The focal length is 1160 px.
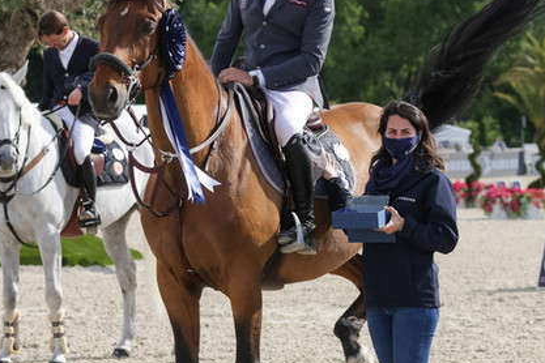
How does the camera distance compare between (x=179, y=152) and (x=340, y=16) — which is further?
(x=340, y=16)

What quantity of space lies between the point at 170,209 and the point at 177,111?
51 cm

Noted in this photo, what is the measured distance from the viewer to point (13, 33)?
20428 millimetres

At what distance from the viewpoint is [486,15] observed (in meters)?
7.84

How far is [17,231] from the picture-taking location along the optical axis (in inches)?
425

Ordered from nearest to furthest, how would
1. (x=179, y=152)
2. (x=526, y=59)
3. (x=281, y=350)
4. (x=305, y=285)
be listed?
(x=179, y=152), (x=281, y=350), (x=305, y=285), (x=526, y=59)

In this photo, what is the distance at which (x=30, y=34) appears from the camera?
20428mm

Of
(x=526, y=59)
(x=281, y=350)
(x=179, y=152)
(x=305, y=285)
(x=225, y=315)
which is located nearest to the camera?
(x=179, y=152)

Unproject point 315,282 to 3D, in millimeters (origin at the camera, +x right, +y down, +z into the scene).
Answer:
(642, 1508, 17281)

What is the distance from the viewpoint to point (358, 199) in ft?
18.2

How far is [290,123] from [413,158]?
87 cm

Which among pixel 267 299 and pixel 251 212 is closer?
pixel 251 212

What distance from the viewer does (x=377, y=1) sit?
2937 inches

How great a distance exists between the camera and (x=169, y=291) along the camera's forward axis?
6.13m

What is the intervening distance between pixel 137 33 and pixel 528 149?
53552 mm

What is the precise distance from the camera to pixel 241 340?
600cm

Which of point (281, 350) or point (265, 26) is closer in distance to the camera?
point (265, 26)

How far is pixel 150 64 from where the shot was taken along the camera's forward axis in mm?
5641

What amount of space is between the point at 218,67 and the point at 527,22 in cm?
233

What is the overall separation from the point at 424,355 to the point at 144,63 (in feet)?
6.39

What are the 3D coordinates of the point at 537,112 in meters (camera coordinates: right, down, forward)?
(13.89, -3.59, 60.72)

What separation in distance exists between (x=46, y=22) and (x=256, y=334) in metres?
5.44

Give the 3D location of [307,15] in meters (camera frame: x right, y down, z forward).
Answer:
(0.20, -0.94, 6.54)
